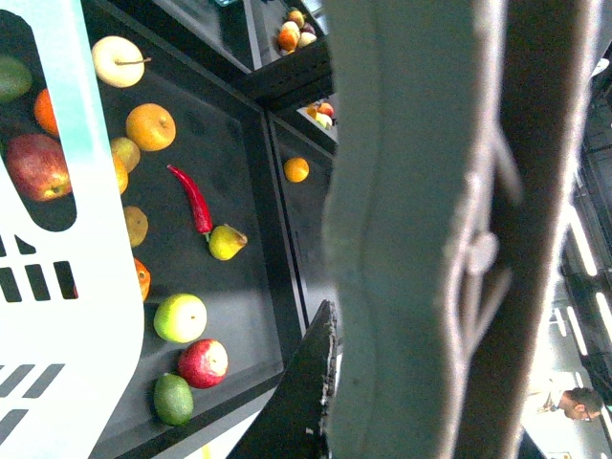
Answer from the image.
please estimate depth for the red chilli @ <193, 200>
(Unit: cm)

75.5 centimeters

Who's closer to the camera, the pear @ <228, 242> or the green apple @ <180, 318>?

the green apple

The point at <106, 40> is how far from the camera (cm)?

60.7 centimeters

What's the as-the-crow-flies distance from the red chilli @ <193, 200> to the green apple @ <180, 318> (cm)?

25.4 centimeters

